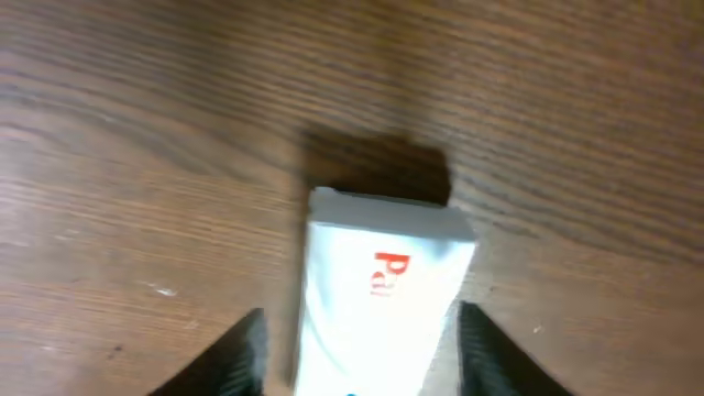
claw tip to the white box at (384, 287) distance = 2.2 cm
